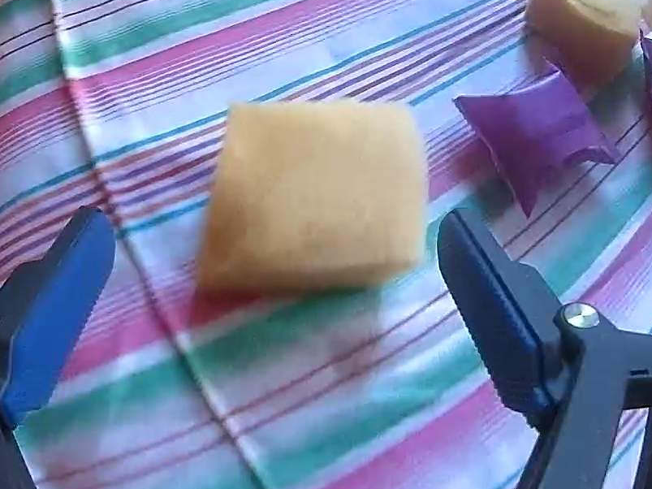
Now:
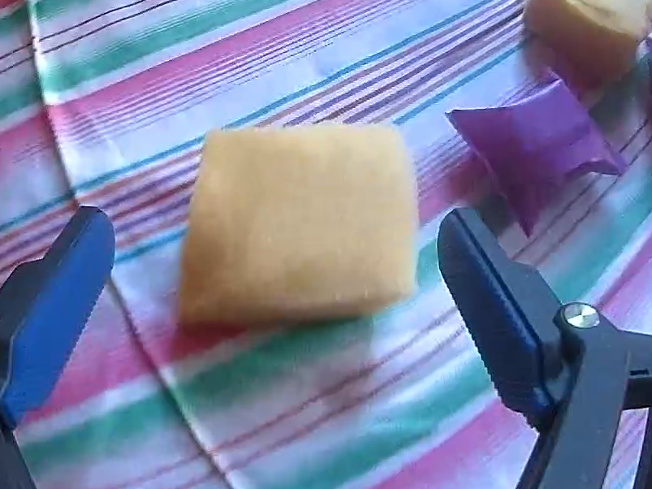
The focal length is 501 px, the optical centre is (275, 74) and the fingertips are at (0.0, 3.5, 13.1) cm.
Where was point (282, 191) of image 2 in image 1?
[303, 163]
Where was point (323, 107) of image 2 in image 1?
[337, 89]
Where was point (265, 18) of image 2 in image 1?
[282, 4]
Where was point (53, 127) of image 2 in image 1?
[75, 100]
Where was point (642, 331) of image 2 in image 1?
[640, 326]
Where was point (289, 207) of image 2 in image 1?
[309, 179]
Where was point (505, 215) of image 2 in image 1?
[507, 197]
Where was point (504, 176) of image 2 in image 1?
[506, 162]
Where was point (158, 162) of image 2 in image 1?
[179, 136]
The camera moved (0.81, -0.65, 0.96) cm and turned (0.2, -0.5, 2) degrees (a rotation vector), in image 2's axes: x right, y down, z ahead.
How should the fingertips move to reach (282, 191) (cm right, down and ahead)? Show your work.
Same point in image 1: (303, 163)
Lens distortion: small
With the camera's turn undone = (303, 163) rotated by (-0.2, 0.5, -2) degrees = (311, 164)
Disparity in x = 311 - 282 = 29 px
Pixels from centre = 311 - 275 = 36 px
Depth = (focal length * move right - pixels from centre * move ahead) / disparity = (501 * 0.81 - 36 * 0.96) / 29 = (405.81 - 34.56) / 29 = 371.25 / 29 = 12.8 cm
Right of the camera = (x - centre x) * depth / focal length = (282 - 275) * 12.8 / 501 = 0.2 cm
Down from the camera = (y - centre y) * depth / focal length = (191 - 74) * 12.8 / 501 = 3.0 cm
From the fingertips = (right, down, depth) - fingertips = (0.2, 3.0, 12.8) - (0.0, 3.5, 13.1) = (0.2, -0.5, -0.3) cm
Between the fingers? yes
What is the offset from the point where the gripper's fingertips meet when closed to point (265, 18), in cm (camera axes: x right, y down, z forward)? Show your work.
Same point in image 1: (282, 4)
Lens distortion: small
With the camera's turn undone = (282, 4) rotated by (-0.2, 0.5, -2) degrees = (284, 5)
Disparity in x = 284 - 265 = 19 px
Pixels from centre = 284 - 275 = 9 px
Depth = (focal length * move right - pixels from centre * move ahead) / disparity = (501 * 0.81 - 9 * 0.96) / 19 = (405.81 - 8.64) / 19 = 397.17 / 19 = 20.9 cm
Right of the camera = (x - centre x) * depth / focal length = (265 - 275) * 20.9 / 501 = -0.4 cm
Down from the camera = (y - centre y) * depth / focal length = (18 - 74) * 20.9 / 501 = -2.3 cm
From the fingertips = (right, down, depth) - fingertips = (-0.4, -2.3, 20.9) - (0.0, 3.5, 13.1) = (-0.4, -5.8, 7.8) cm
Between the fingers? no
